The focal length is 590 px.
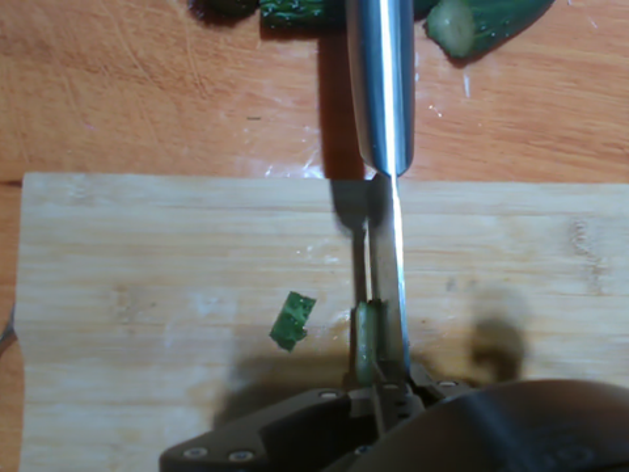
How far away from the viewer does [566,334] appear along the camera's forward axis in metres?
0.291

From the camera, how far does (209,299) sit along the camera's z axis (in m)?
0.288

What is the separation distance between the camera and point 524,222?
0.969 feet

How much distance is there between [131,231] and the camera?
290 mm

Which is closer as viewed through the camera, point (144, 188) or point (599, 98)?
point (144, 188)

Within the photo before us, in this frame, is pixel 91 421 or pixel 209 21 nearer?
pixel 91 421

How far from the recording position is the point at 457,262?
11.52 inches

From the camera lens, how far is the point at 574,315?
0.958ft

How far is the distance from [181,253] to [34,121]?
0.360ft

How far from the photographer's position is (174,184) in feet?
0.961

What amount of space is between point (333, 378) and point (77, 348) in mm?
125

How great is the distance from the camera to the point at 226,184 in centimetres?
29.3

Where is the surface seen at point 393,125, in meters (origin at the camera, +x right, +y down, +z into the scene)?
(0.026, -0.037, 0.199)

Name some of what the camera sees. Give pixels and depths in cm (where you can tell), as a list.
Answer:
- shreds (291, 320): 28.7 cm
- cucumber (371, 334)
- knife (380, 80): 19.8 cm
- wooden board (131, 262): 28.9 cm

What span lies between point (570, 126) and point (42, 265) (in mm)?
279

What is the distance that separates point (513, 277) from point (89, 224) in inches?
8.24

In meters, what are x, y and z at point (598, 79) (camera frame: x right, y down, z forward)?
(0.150, -0.083, 0.320)
